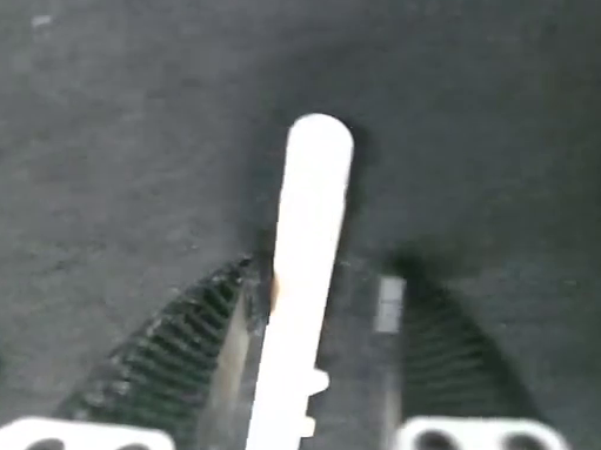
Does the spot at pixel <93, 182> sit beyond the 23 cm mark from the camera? no
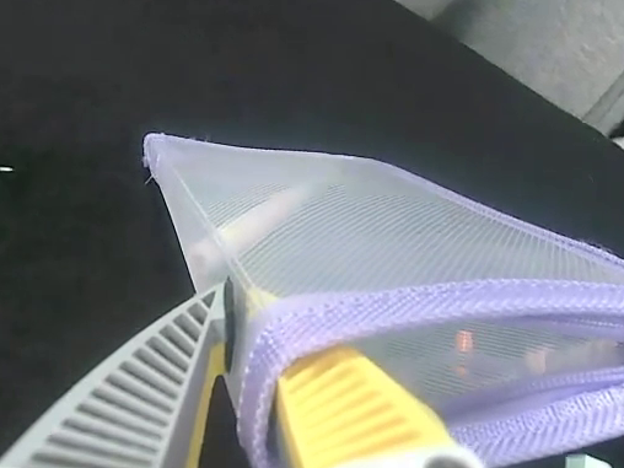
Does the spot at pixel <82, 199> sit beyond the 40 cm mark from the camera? no
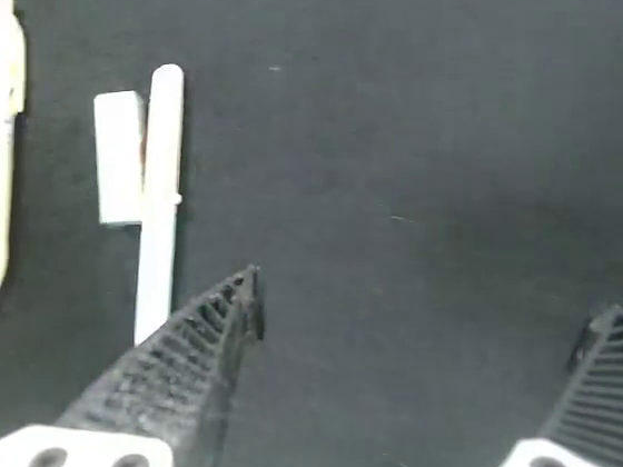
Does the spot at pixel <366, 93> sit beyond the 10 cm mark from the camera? yes
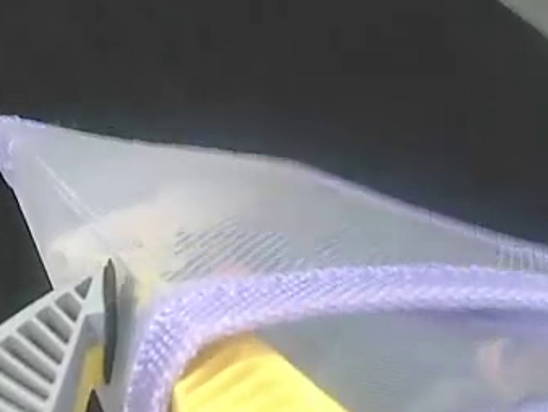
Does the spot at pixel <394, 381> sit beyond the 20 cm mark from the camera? no
